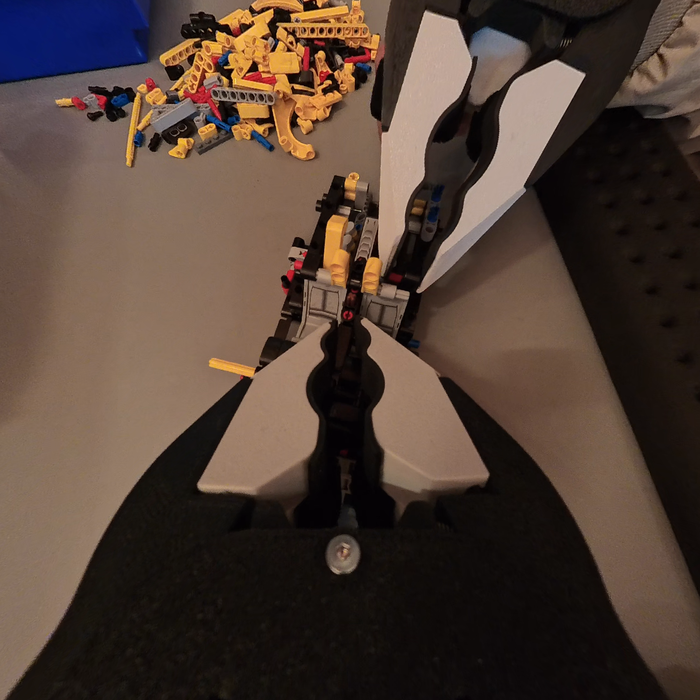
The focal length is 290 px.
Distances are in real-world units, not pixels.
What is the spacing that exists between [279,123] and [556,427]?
300 millimetres

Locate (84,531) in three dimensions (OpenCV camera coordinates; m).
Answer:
(-0.144, 0.098, 0.160)

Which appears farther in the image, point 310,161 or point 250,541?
point 310,161

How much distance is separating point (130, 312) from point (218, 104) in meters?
0.19

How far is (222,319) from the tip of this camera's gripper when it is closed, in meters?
0.10

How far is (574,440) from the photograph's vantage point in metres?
0.17

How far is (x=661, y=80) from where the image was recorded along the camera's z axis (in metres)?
0.19

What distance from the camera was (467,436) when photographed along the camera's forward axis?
2.98 inches

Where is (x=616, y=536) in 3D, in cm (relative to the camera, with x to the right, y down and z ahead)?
(13.9, 9.7, 15.3)

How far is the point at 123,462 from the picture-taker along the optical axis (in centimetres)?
17.1

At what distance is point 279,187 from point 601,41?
0.20 metres

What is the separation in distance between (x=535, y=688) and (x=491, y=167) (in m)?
0.16

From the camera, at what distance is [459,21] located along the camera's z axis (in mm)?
115

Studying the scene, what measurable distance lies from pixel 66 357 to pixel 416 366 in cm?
22.8

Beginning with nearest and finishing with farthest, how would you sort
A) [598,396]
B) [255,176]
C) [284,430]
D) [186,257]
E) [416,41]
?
[284,430] → [416,41] → [598,396] → [186,257] → [255,176]

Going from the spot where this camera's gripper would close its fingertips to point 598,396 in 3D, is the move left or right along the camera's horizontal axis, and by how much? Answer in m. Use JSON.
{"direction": "right", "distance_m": 0.149}

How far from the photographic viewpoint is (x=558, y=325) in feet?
0.63

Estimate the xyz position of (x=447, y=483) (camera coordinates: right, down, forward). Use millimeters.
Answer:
(22, 30, 65)

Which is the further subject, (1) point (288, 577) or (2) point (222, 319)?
(2) point (222, 319)

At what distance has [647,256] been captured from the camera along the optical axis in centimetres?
18.3

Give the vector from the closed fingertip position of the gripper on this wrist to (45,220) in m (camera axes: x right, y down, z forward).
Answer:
(-0.237, -0.086, 0.076)

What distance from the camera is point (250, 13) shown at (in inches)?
11.42

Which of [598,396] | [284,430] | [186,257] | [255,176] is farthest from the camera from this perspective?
[255,176]

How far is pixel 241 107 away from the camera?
0.775 feet

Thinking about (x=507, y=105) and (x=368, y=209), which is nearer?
(x=507, y=105)

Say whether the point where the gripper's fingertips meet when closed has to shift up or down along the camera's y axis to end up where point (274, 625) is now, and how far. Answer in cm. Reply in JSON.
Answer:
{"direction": "down", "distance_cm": 5.4}

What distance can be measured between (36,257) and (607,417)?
0.40 m
